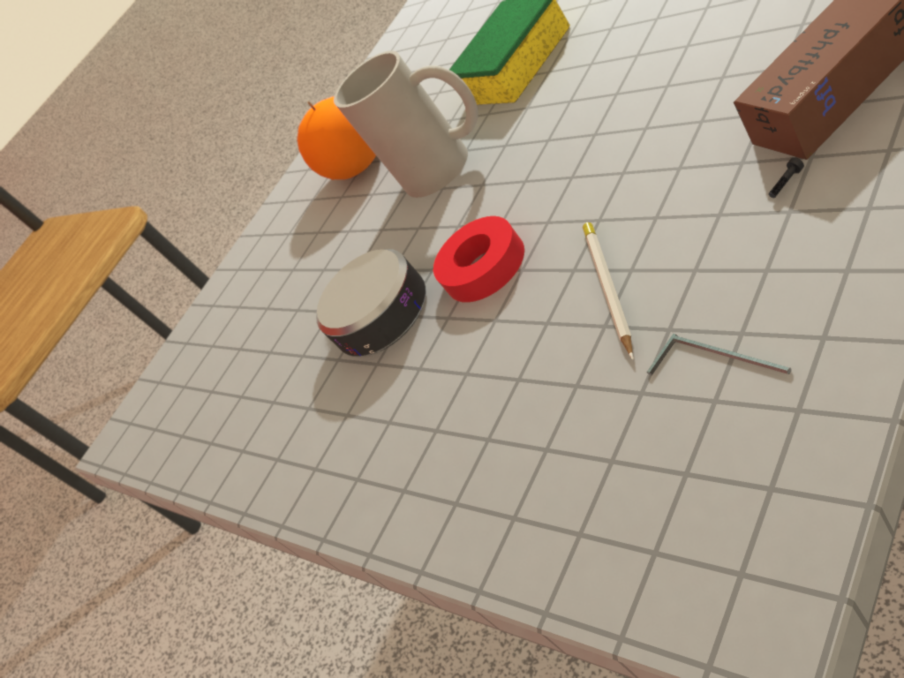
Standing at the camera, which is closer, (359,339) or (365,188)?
(359,339)

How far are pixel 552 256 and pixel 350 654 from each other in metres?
0.888

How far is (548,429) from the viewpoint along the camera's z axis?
0.542 meters

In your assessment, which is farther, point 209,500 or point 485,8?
point 485,8

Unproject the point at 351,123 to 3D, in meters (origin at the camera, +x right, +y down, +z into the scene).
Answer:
(-0.083, -0.179, 0.751)

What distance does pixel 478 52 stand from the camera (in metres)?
0.819

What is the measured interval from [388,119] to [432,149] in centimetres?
4.7

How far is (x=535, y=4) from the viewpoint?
0.815 m

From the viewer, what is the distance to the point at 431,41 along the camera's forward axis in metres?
0.987

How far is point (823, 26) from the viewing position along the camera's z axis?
1.876 feet

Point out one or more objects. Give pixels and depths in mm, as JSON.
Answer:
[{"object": "pencil", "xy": [608, 288], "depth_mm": 579}, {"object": "can", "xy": [371, 303], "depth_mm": 667}]

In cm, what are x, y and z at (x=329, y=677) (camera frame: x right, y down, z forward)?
(-17.8, 49.3, 132.2)

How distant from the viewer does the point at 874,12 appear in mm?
553

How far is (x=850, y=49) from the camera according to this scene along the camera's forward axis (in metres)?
0.544

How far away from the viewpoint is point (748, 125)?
58.4cm

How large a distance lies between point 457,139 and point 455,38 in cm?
23.4

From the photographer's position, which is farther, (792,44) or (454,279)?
(454,279)

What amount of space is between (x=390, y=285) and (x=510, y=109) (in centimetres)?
23.2
